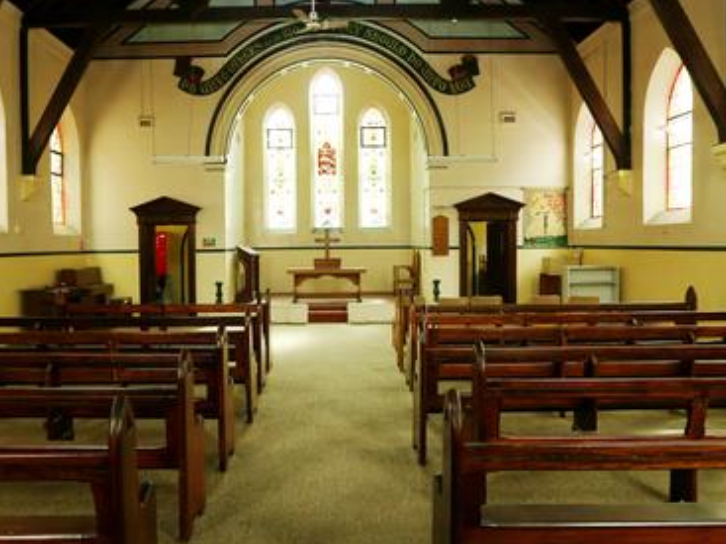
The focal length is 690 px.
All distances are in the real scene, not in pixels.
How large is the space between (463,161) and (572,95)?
2.18m

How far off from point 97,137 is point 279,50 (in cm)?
362

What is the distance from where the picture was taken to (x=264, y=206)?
15303 mm

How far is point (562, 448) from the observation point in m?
2.31

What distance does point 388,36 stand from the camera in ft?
39.4

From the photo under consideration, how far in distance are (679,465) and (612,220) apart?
865 centimetres

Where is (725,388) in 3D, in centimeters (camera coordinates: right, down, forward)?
(164, 53, 324)

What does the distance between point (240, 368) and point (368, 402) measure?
46.5 inches

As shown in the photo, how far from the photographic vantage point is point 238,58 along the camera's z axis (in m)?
12.0

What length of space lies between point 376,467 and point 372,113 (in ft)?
39.5

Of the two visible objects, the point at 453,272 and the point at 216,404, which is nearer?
the point at 216,404

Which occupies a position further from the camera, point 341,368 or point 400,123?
point 400,123

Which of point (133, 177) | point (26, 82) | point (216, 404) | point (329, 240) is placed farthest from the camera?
point (329, 240)

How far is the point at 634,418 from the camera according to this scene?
17.6 ft

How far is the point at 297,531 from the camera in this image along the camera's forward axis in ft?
11.0

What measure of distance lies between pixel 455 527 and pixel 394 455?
2255mm

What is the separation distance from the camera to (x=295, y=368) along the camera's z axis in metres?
7.52

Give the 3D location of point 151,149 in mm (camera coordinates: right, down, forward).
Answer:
(-3782, -2189, 11964)

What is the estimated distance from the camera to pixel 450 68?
12112 millimetres

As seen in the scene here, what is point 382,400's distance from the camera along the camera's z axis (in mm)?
6036

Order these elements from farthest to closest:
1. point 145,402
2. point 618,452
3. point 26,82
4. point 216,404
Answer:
1. point 26,82
2. point 216,404
3. point 145,402
4. point 618,452

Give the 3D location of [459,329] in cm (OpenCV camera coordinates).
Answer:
(71, 42, 515)

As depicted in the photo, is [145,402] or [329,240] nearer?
[145,402]
